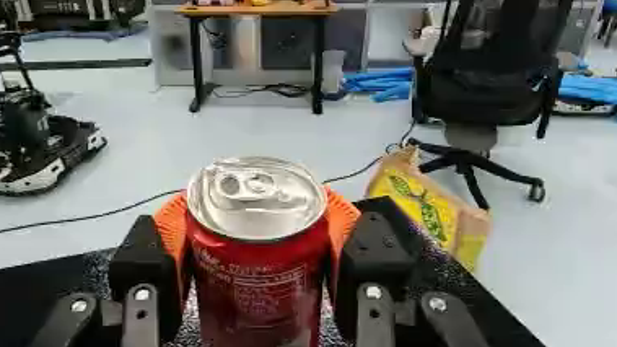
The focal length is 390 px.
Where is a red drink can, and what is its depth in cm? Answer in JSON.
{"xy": [259, 235], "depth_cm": 13.4}
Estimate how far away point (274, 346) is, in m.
0.161
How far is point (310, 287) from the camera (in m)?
0.153
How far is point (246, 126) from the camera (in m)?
2.532
